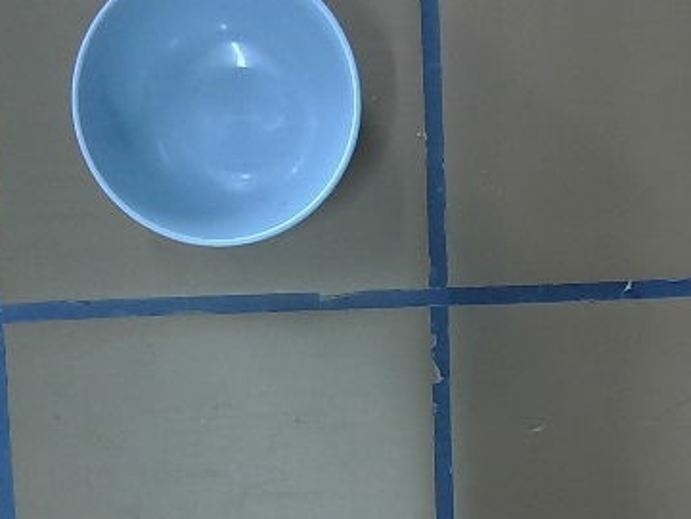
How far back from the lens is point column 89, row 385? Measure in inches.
Approx. 19.3 in.
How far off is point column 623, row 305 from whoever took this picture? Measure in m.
Approx. 0.464 m.
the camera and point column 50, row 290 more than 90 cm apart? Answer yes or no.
No.
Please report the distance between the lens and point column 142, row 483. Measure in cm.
Approx. 48.8 cm.
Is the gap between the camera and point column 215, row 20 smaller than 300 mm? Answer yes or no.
No.
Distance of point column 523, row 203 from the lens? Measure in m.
Approx. 0.468 m.
